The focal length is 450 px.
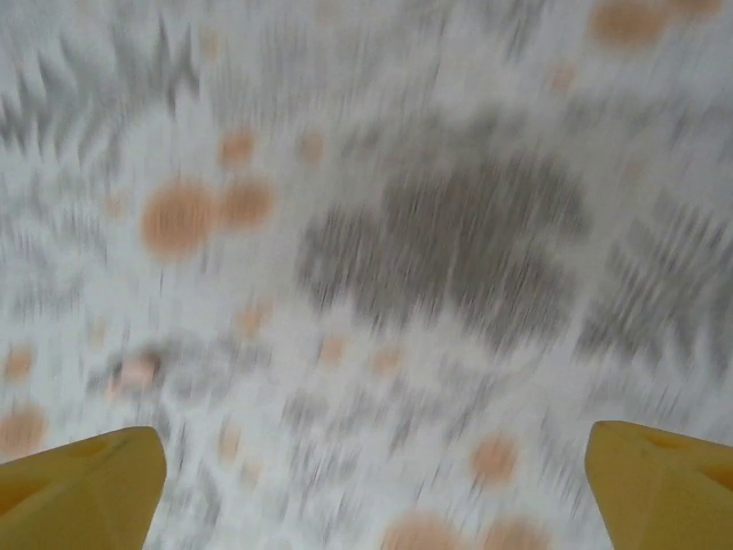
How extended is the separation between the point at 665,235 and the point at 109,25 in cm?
37.3

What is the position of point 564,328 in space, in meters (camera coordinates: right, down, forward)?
(0.094, 0.026, 0.217)

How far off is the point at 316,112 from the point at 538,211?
140 millimetres

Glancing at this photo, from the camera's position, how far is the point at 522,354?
216 millimetres

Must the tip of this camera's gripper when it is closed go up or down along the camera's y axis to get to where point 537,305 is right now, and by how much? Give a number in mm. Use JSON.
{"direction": "up", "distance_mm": 20}

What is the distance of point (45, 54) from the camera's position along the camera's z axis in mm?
308

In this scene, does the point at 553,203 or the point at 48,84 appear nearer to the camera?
the point at 553,203

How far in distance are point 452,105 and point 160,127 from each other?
18.0 cm

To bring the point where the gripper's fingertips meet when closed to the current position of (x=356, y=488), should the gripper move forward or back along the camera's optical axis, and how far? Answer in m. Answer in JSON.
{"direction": "forward", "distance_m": 0.118}

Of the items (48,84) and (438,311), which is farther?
(48,84)

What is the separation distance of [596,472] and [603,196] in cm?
17.8

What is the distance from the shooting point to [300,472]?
0.216m

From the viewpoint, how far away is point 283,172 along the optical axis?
0.259 meters

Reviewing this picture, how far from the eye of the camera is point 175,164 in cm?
27.0

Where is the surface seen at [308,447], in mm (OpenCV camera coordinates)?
(-30, 85, 218)

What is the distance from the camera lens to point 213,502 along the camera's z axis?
8.58 inches

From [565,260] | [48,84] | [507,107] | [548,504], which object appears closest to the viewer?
[548,504]

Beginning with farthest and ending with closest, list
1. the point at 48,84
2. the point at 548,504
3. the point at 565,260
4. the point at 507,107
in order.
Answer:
the point at 48,84
the point at 507,107
the point at 565,260
the point at 548,504

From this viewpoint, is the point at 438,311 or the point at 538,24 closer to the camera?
the point at 438,311

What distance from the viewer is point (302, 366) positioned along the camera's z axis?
22.9cm

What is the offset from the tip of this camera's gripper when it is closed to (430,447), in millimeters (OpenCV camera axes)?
(27, 46, 118)

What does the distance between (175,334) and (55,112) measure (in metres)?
0.181

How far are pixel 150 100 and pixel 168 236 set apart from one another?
9.7 centimetres

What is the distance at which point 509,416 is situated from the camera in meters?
0.210

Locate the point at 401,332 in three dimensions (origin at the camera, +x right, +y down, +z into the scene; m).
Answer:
(0.016, 0.029, 0.227)

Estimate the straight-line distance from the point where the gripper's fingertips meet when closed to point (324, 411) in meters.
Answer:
0.135

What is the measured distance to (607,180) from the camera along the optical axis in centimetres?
23.2
